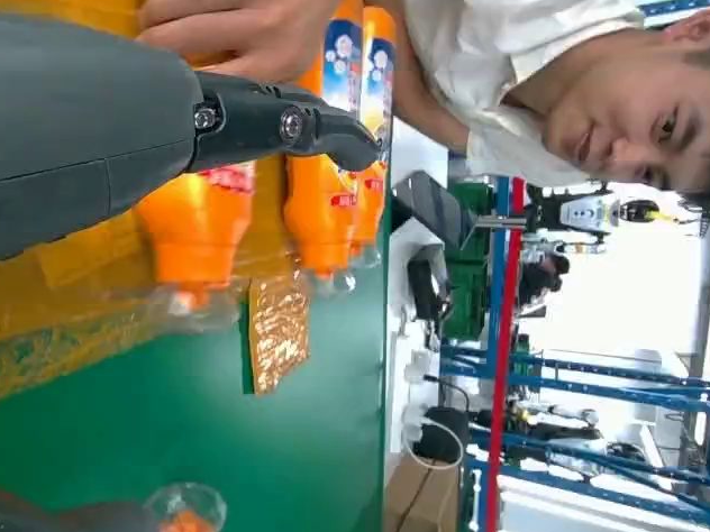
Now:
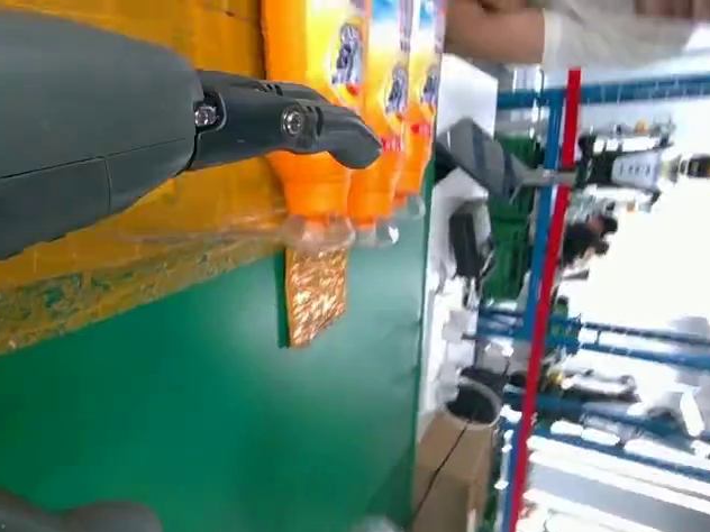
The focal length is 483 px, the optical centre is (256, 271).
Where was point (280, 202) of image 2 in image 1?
[244, 255]
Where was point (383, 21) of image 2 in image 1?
[335, 92]
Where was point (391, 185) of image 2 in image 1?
[347, 237]
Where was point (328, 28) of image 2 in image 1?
hidden
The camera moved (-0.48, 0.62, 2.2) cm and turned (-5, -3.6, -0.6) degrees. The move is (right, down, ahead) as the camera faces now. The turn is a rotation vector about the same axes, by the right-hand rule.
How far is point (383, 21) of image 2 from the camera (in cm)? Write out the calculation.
In image 1: (335, 92)
Lens distortion: small
Without the rotation = (335, 92) rotated by (5, 3.6, 0.6) degrees = (372, 41)
Shift in y = 41 - 21 = 20 px
Pixels from centre = 41 - 271 = -230 px
Depth = (focal length * move down - pixels from centre * move ahead) / shift = (483 * 0.62 - (-230) * 2.2) / 20 = (299.46 - (-506)) / 20 = 805.46 / 20 = 40.3 cm
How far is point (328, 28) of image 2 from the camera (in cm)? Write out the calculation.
In image 1: hidden, so can't triangulate
Depth by eye ~ 34.4 cm
